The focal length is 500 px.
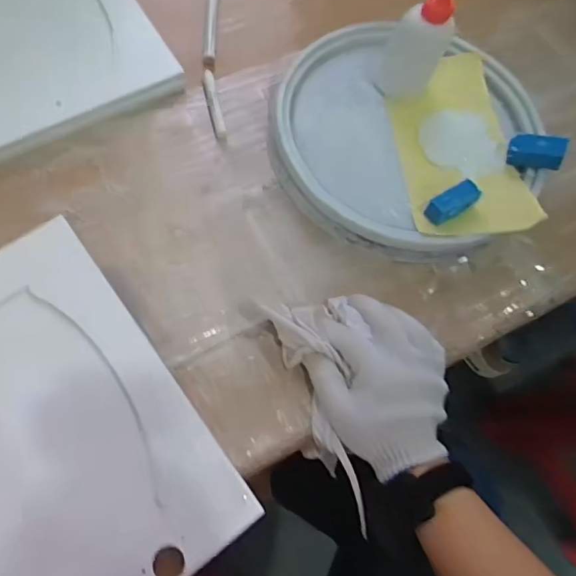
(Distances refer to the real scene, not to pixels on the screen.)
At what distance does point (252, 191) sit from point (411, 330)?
21.4cm

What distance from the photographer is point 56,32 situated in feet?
1.752

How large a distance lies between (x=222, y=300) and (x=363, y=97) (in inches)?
11.15

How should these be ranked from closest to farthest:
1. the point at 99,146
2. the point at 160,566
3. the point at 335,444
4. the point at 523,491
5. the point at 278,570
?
the point at 160,566, the point at 335,444, the point at 99,146, the point at 278,570, the point at 523,491

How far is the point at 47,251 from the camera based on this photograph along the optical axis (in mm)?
468

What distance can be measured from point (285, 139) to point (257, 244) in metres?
0.123

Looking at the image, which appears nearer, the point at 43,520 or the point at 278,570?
the point at 43,520

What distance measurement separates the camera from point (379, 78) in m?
0.601

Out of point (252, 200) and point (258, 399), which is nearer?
point (258, 399)

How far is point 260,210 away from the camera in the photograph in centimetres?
54.3

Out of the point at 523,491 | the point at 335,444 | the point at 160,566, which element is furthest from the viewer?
the point at 523,491

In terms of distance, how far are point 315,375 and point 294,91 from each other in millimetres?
322

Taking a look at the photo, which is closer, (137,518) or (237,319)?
(137,518)

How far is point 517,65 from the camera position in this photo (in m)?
0.765

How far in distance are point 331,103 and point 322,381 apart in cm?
30.7

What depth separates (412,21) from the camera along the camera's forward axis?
53.7 centimetres

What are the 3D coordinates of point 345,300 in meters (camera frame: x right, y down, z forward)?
(0.049, 0.009, 0.509)

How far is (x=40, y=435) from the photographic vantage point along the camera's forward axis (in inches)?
17.07

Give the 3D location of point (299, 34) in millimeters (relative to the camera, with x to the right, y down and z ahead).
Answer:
(14, -401, 771)

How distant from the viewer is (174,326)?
49.0cm

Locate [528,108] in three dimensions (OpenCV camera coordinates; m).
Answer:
(0.261, -0.205, 0.606)

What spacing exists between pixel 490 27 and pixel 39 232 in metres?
0.716

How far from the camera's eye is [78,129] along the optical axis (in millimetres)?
517
